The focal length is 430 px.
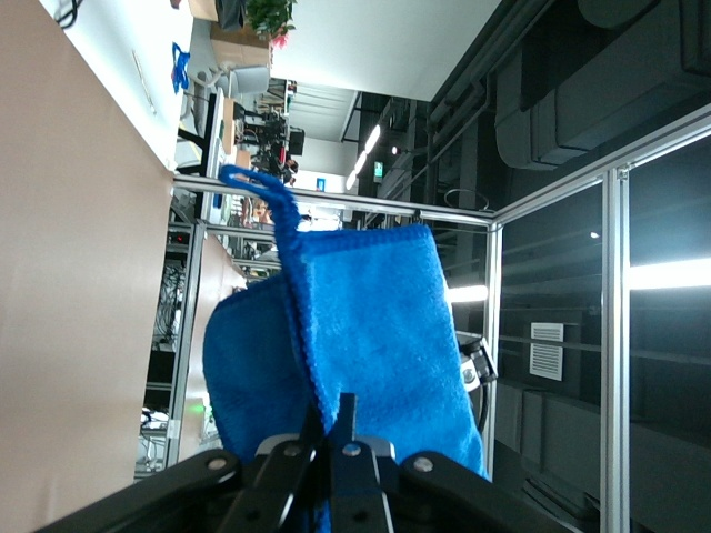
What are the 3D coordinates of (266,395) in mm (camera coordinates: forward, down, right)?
(159, 46, -34)

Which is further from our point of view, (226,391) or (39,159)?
(39,159)

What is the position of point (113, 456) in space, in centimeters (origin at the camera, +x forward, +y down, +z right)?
(113.2, 49.2, -65.0)

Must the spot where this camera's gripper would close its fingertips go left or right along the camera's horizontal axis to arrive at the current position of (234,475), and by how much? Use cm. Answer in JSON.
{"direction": "left", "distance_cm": 2.1}

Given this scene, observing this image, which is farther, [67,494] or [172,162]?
[172,162]

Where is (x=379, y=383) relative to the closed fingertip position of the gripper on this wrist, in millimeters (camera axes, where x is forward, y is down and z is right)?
(4, -19, 18)

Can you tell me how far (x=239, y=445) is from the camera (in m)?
0.15

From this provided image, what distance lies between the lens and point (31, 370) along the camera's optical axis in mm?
717

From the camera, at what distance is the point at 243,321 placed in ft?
0.55

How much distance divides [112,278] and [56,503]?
18.79 inches

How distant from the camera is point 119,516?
9.1 cm

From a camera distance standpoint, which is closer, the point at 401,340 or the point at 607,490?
the point at 401,340

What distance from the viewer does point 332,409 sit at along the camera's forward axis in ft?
0.47

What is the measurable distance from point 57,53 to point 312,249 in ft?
2.61

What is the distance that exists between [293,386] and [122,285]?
3.578 feet

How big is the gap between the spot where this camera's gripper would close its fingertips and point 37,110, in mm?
766

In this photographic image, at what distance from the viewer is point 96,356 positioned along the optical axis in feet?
3.16

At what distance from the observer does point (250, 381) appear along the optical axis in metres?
0.16

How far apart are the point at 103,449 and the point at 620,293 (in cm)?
125.2

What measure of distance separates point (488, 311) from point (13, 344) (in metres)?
1.25

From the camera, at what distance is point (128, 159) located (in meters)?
1.05

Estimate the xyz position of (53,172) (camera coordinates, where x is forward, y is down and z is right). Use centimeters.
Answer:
(72.5, -16.8, -51.9)

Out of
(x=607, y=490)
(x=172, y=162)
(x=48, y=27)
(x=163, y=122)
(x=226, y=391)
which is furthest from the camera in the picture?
(x=172, y=162)

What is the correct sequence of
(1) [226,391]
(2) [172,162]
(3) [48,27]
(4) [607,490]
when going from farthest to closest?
(2) [172,162], (4) [607,490], (3) [48,27], (1) [226,391]

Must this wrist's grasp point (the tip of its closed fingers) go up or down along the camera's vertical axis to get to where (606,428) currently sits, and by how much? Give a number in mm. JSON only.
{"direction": "down", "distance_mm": 261}

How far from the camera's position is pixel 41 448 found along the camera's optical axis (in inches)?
30.40

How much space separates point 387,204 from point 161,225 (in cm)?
73.2
